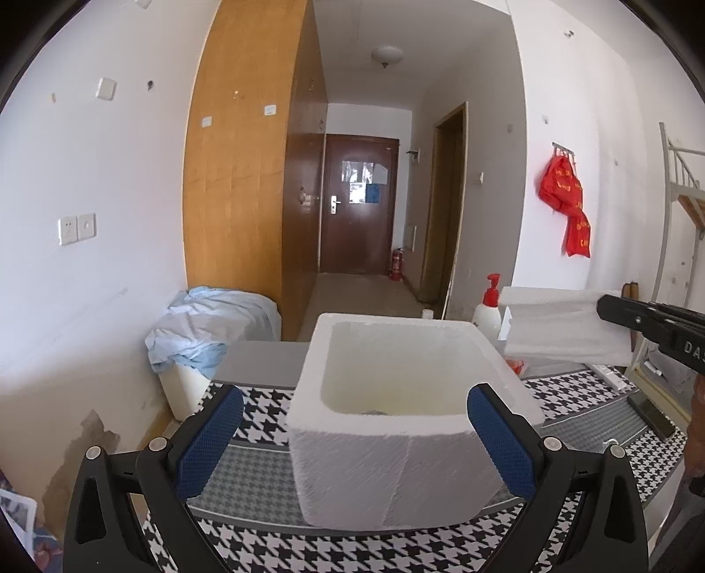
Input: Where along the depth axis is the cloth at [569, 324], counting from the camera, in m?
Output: 0.168 m
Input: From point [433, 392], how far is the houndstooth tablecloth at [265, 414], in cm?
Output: 23.7 cm
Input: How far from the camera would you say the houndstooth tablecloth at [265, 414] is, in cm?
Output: 35.8 cm
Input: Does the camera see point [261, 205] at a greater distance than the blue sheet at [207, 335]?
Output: Yes
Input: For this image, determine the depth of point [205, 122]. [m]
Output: 1.039 m
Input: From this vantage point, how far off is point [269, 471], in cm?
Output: 26.6 cm
